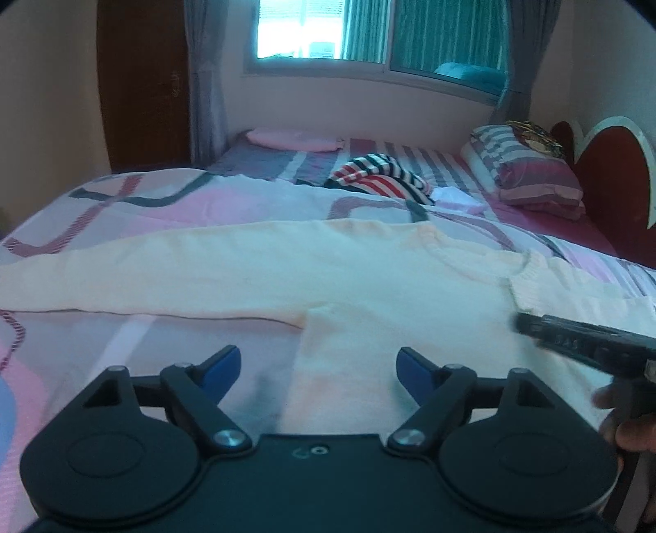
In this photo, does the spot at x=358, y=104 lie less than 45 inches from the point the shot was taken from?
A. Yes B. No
B.
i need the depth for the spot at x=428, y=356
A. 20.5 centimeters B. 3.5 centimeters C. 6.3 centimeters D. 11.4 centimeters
A.
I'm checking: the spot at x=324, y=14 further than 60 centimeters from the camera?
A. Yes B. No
A.
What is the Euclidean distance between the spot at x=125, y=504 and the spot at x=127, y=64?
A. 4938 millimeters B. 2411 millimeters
B.
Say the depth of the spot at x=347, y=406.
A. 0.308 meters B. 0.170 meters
B.
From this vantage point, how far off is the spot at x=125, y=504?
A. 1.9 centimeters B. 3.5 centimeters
B.
